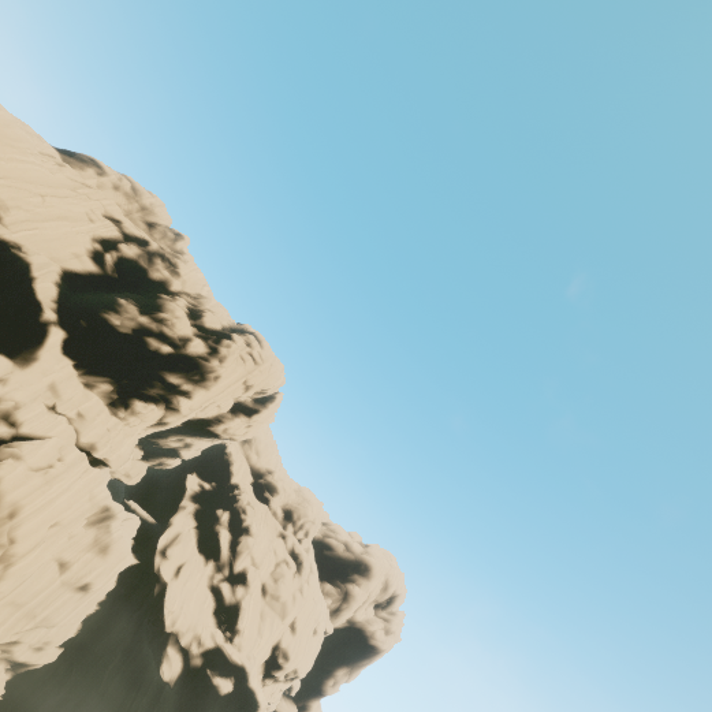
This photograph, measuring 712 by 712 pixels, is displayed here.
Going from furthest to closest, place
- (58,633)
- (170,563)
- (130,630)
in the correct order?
(170,563)
(130,630)
(58,633)

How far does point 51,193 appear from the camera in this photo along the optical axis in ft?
138

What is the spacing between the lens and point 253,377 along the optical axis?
46323 mm

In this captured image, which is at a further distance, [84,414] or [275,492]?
[275,492]

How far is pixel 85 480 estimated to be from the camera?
109 feet

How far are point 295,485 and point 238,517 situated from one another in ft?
56.8

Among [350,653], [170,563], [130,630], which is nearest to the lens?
[130,630]

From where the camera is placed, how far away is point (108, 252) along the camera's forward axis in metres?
45.4

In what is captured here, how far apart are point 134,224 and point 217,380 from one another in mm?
23462

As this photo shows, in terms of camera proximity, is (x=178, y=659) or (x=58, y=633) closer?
(x=58, y=633)

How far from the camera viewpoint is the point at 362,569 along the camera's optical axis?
75.3m

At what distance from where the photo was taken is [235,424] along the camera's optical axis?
48.1 m

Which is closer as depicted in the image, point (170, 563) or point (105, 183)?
point (170, 563)

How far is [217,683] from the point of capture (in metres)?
38.1

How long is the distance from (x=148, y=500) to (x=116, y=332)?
26.9 meters

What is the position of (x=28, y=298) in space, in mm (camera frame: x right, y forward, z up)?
(-25163, 35379, 4263)

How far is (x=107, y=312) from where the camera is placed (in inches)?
1506

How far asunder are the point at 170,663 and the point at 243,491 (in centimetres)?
2388

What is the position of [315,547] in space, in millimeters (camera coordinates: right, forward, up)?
(-7338, 75077, -33321)

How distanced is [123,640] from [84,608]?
218 inches

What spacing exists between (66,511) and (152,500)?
25.5m

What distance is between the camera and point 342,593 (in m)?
71.0

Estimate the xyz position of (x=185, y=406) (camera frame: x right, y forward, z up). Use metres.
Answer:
(-15.61, 40.68, -4.73)
